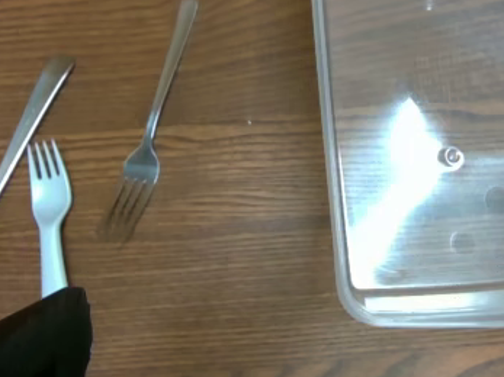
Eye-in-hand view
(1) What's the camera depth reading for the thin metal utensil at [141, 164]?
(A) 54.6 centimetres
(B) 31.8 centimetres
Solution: B
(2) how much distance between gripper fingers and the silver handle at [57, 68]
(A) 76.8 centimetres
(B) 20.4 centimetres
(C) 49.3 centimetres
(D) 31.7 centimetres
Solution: D
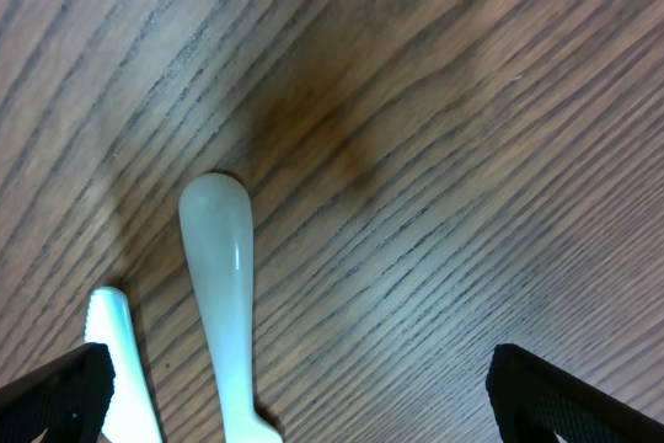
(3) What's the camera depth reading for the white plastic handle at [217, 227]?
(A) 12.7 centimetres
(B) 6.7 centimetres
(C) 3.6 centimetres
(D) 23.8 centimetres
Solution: A
